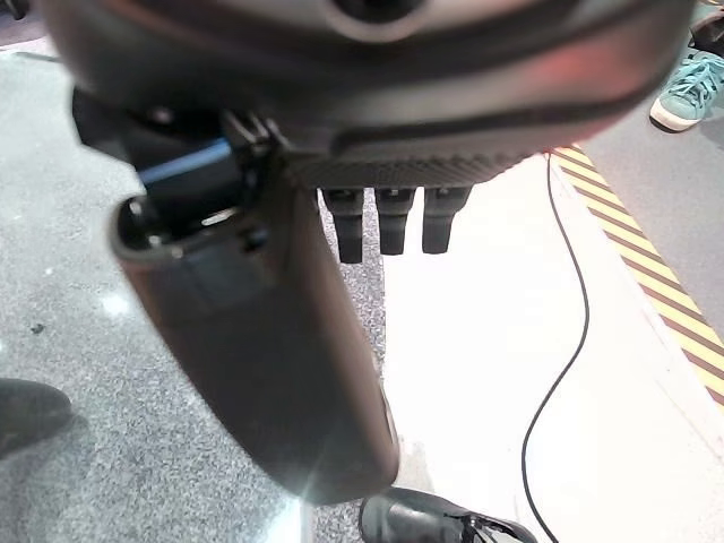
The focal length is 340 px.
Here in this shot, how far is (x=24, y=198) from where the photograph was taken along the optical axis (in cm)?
58.7

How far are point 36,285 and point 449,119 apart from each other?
675 millimetres

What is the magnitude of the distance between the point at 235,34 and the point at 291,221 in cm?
2.8

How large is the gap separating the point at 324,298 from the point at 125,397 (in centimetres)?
49.1

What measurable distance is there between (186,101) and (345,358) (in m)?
0.058

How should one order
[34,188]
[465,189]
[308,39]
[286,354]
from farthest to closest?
[34,188] → [465,189] → [286,354] → [308,39]

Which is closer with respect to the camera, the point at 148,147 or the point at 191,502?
the point at 148,147

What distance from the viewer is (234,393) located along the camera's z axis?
0.072 meters

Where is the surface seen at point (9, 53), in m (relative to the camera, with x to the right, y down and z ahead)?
(-0.906, -0.591, 0.864)

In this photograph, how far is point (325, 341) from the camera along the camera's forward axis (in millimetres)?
73

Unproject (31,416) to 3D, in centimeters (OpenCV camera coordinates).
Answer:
(-38.3, 16.1, 39.7)

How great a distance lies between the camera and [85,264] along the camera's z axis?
534 mm

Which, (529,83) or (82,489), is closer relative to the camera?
(529,83)

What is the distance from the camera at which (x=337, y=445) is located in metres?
0.097

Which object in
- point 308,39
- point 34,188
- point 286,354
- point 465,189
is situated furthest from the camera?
point 34,188

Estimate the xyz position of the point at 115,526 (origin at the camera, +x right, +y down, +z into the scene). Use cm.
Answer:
(-26.5, 27.1, 37.0)

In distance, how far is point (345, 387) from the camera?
0.082 m

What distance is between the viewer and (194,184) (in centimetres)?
5.6

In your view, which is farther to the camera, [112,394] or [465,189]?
[112,394]

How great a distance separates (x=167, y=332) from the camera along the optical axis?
63mm

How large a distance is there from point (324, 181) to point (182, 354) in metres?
0.044

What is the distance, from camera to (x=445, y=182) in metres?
0.072

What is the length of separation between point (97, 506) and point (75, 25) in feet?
1.677
